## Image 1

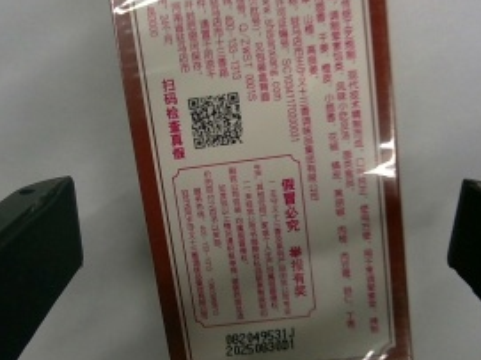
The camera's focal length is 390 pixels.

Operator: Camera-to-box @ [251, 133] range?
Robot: 8.6 cm
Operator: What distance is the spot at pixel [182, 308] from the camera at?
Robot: 9.2 cm
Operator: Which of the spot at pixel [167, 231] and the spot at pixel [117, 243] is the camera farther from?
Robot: the spot at pixel [117, 243]
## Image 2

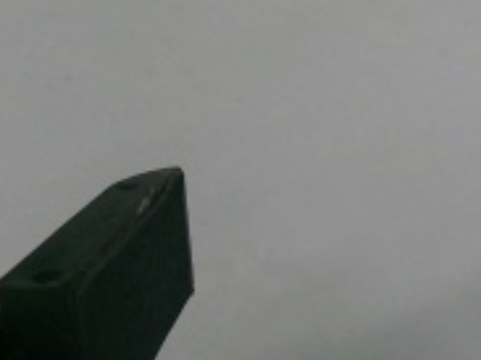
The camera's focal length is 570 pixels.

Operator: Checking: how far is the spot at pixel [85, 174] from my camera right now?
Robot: 23.7 cm
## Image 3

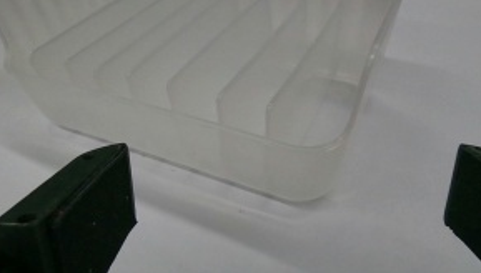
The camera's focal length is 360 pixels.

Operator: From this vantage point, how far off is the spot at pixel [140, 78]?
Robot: 19.8 cm
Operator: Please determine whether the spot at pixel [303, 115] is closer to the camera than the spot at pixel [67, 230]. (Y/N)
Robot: N
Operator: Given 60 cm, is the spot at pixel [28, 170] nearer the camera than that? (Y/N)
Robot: Y
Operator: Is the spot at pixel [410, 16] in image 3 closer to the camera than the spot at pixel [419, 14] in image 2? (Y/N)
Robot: N
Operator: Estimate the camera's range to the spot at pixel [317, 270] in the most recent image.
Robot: 17.1 cm
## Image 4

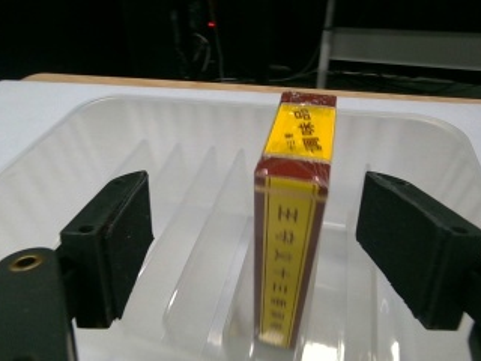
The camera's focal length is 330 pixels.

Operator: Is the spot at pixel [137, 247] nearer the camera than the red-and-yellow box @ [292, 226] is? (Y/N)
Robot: Y
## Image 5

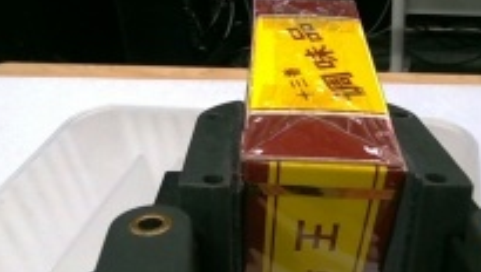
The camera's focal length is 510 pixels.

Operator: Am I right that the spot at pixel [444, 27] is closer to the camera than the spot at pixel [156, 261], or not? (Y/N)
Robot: N
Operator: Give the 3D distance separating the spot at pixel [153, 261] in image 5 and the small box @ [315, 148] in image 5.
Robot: 3.1 cm
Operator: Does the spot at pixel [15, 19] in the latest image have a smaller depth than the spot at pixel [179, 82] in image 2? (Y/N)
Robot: N
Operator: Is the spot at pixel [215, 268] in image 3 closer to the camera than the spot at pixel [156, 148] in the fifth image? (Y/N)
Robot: Y
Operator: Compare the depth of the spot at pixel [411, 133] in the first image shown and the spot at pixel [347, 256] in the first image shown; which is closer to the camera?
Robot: the spot at pixel [347, 256] in the first image shown
